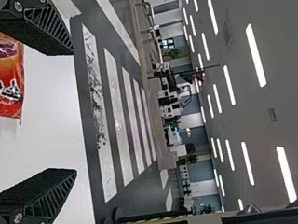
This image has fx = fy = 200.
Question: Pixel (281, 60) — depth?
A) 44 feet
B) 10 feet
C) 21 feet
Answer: B)

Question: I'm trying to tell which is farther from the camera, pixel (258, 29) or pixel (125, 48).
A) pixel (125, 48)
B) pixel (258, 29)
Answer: A)

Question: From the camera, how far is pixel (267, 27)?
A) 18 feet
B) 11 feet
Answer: B)

